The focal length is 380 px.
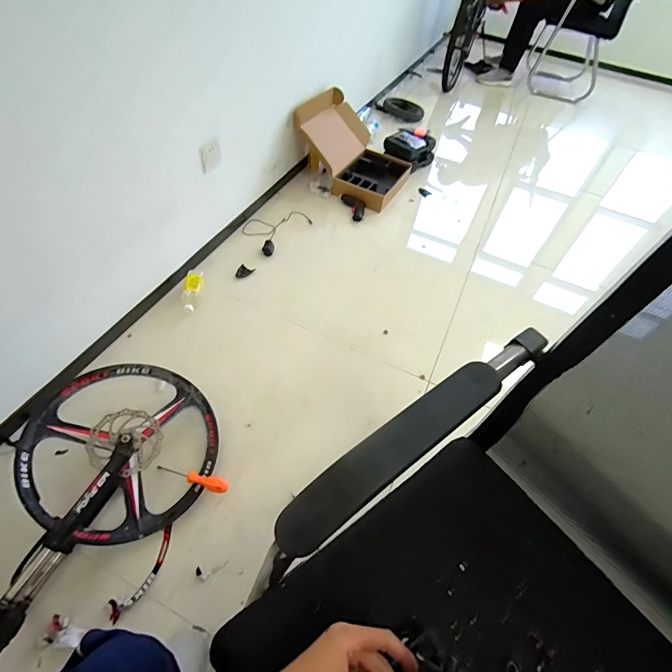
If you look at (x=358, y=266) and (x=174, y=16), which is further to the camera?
(x=358, y=266)

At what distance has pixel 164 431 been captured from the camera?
97.2 centimetres

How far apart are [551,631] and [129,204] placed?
49.25 inches

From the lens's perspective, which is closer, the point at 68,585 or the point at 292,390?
the point at 68,585

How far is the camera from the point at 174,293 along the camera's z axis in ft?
4.24

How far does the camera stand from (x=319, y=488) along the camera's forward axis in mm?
341

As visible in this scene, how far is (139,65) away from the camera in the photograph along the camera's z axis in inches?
33.87

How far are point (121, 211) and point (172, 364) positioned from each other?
45.0 cm

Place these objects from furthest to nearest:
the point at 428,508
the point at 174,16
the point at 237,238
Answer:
the point at 237,238 → the point at 174,16 → the point at 428,508

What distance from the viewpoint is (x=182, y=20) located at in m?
0.93

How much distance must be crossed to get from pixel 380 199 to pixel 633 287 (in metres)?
1.45

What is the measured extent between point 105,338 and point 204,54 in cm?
84.7

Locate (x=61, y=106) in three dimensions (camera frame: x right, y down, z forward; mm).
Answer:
(-507, -425, 704)

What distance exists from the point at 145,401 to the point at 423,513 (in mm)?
863

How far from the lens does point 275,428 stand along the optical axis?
1036 millimetres

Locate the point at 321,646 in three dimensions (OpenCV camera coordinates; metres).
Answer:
(-0.013, 0.288, 0.353)

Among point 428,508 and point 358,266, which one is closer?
point 428,508

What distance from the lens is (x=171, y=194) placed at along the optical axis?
1.19 meters

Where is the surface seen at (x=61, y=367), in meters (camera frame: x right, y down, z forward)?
(-0.740, 0.084, 1.027)

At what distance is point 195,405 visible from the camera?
1002 mm

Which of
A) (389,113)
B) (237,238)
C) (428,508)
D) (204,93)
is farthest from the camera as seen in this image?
(389,113)

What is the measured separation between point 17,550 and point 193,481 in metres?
0.41

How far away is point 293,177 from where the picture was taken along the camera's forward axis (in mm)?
1812
